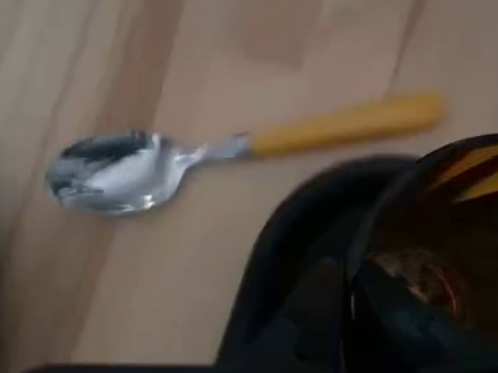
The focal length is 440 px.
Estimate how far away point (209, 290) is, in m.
0.22
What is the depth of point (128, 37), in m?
0.23
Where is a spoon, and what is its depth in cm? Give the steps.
Location: (115, 174)
Edges: (48, 185), (435, 124)
Size in the image = √((435 - 48)² + (185 - 124)²) = 392 px
Real size ≈ 18.9 cm
Depth = focal length × real size / size in the image = 440 × 18.9 / 392 = 21.2 cm
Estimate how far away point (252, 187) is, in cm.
22.1
